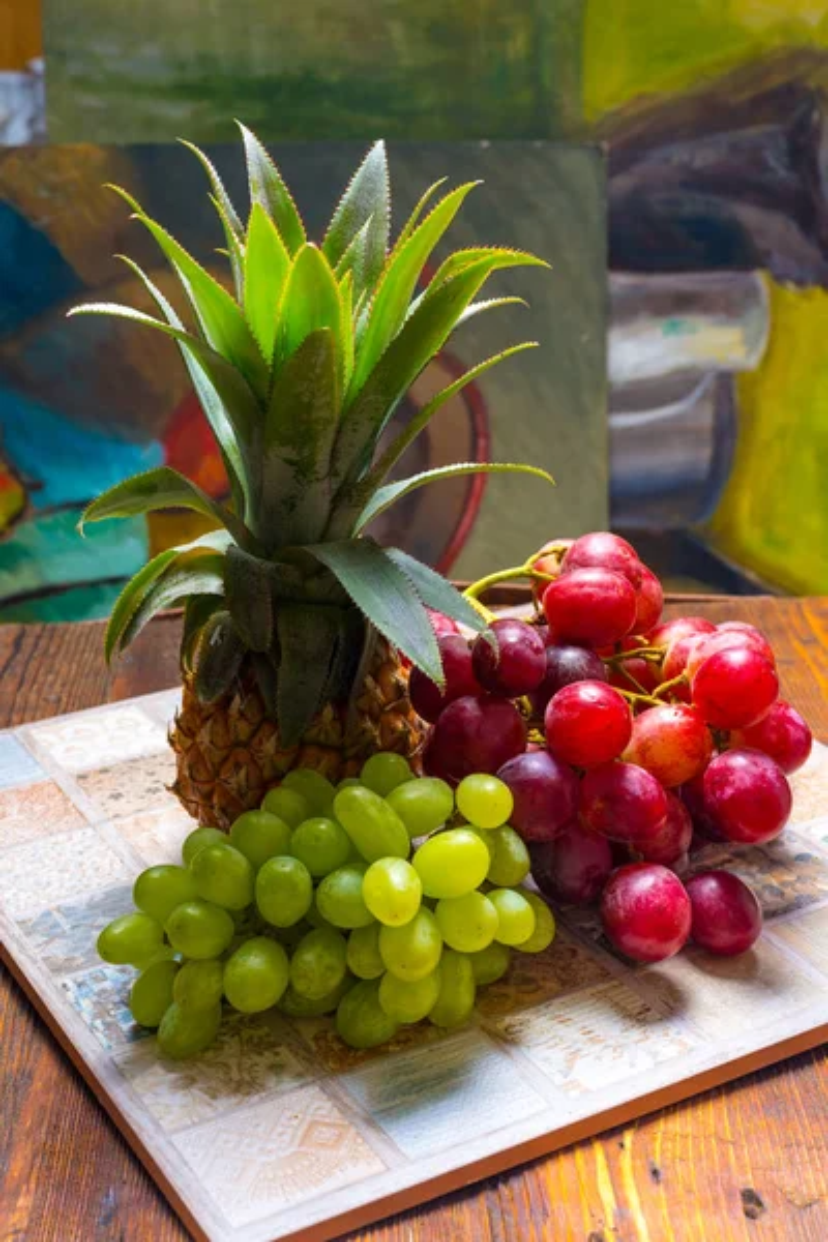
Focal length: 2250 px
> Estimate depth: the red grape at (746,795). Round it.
79 cm
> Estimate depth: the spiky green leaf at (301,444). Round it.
76 cm
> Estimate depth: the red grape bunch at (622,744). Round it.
78 cm
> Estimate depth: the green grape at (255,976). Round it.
72 cm
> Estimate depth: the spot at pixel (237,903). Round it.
73 cm
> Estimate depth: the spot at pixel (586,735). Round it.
77 cm
